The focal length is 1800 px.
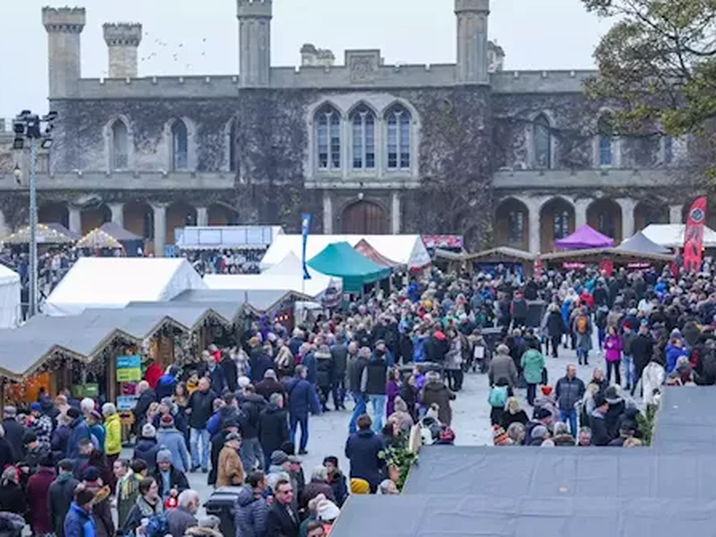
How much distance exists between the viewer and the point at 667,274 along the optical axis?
135 feet

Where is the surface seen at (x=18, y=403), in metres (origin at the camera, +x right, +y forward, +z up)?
(-3.82, 20.26, -1.52)

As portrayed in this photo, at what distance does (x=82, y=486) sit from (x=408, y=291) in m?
24.9

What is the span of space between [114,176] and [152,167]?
2739 millimetres

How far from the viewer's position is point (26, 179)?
6276 cm

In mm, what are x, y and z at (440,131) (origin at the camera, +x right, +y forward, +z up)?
(2782, 61042, 4619)

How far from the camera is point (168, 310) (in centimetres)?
2548

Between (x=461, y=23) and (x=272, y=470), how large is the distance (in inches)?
1830

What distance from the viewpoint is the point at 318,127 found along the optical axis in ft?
203

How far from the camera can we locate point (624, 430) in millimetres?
16299

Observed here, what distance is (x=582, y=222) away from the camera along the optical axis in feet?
197

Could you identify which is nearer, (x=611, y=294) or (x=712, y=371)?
(x=712, y=371)

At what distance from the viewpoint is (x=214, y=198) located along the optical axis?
62.3 meters

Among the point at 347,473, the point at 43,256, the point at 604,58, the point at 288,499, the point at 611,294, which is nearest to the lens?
the point at 288,499

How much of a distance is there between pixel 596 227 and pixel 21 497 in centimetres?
4871

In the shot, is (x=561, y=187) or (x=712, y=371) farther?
(x=561, y=187)

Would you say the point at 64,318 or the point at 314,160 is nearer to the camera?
the point at 64,318

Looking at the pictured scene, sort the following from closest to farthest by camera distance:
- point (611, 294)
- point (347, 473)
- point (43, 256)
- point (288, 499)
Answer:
point (288, 499)
point (347, 473)
point (611, 294)
point (43, 256)

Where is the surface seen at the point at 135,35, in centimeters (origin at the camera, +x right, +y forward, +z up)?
(-904, 7307, 943)

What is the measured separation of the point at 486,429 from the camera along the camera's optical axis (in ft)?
75.5

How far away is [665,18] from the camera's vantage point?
21786 mm

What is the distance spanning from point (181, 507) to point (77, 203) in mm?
50332

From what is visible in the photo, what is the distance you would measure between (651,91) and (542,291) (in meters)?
15.3
